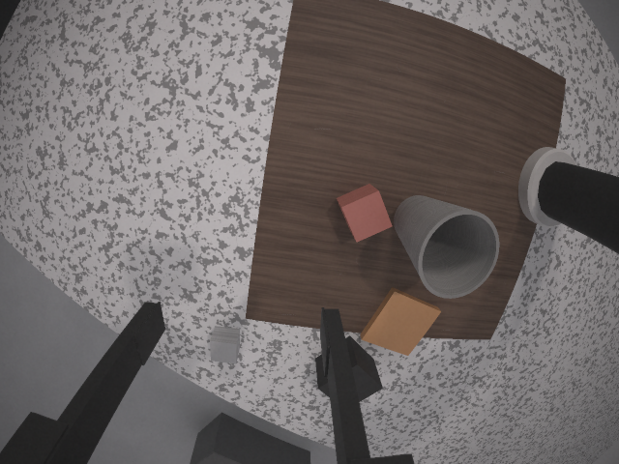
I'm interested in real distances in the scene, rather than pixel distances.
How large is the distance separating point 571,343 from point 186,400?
135.9 centimetres

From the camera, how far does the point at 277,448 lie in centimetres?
123.1

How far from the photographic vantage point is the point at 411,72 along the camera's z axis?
26.4cm

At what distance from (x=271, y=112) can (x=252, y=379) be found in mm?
302

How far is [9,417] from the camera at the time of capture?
4.299 feet

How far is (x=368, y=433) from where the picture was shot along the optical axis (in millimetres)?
412

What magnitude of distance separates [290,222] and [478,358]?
12.32 inches

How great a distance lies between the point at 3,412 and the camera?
1.297 m

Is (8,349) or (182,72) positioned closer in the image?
(182,72)

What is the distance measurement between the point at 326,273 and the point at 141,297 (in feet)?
0.673

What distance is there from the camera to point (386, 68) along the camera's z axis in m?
0.262

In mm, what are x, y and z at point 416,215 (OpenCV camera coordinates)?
(86, -13, 251)

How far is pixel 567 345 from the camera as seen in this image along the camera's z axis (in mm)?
392

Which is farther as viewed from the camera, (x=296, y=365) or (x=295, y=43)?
(x=296, y=365)

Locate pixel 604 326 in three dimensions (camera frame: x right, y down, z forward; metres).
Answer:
(0.525, 0.164, 0.391)

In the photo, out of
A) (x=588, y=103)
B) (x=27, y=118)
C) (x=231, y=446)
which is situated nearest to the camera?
(x=27, y=118)

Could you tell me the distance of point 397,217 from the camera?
29.3 centimetres
